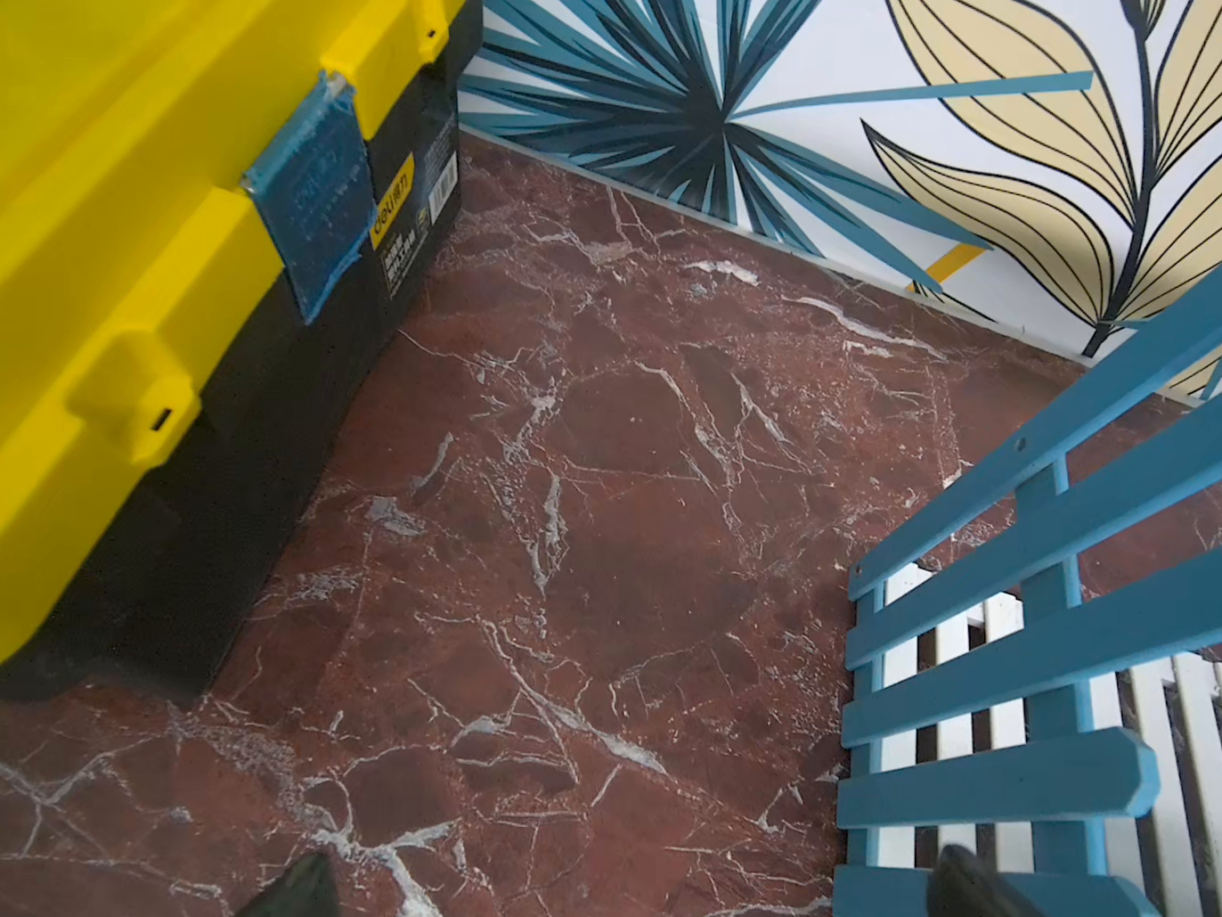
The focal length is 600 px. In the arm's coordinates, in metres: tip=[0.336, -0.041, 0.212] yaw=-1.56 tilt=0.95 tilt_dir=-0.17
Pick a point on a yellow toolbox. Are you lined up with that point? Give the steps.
Yellow toolbox: at (12, 323)
Where the gripper would land if lowered straight down: (525, 858)
Offset right in the picture ≈ -0.141 m
Offset up in the picture ≈ 0.107 m
Picture right, in the arm's axes = (cos(yaw), sin(yaw)) = (cos(-1.56), sin(-1.56)) = (0.011, -1.000)
Picture up, in the arm's axes = (-sin(yaw), cos(yaw)) = (1.000, 0.011)
Move = offset right × picture right + offset up × picture up = -0.141 × (0.011, -1.000) + 0.107 × (1.000, 0.011) = (0.105, 0.142) m
New position = tip + move = (0.336, -0.041) + (0.105, 0.142) = (0.441, 0.101) m
Distance to move = √(0.105² + 0.142²) = 0.177 m
Lined up (within 0.02 m)? 0.177 ≥ 0.02, so no
